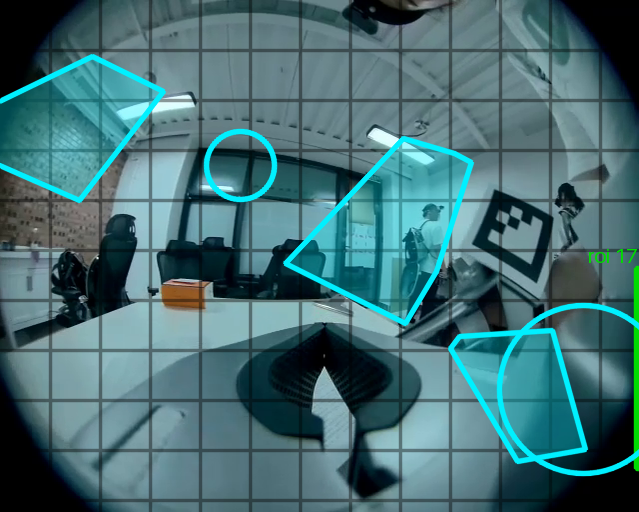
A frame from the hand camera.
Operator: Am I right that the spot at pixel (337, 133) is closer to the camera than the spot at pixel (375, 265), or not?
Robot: Yep.
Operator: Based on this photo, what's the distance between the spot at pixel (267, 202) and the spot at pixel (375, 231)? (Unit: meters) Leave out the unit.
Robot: 2.01
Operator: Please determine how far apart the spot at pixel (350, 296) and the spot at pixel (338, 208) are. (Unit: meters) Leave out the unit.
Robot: 1.57
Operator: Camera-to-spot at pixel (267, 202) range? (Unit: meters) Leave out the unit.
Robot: 2.19
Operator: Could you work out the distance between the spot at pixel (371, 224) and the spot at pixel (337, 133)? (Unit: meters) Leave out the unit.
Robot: 1.68
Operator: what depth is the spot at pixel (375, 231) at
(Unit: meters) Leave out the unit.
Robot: 2.77
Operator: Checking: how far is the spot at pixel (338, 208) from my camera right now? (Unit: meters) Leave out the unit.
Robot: 2.54
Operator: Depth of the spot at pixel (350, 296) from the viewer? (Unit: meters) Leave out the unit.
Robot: 2.59
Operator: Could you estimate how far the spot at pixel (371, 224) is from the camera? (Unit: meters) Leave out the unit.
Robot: 2.75
